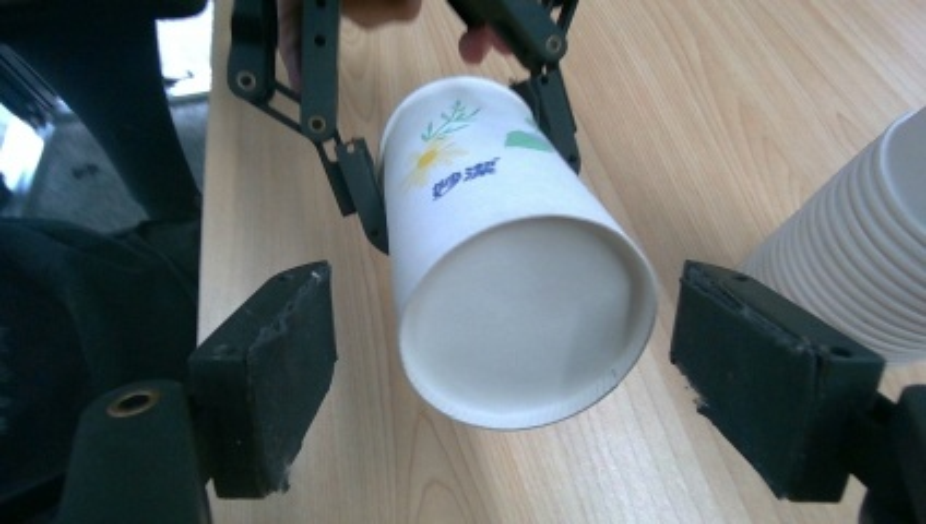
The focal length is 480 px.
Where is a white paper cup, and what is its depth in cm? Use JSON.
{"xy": [525, 282], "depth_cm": 9.9}
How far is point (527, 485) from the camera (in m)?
0.196
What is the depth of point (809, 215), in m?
0.183
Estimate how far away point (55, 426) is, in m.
0.235
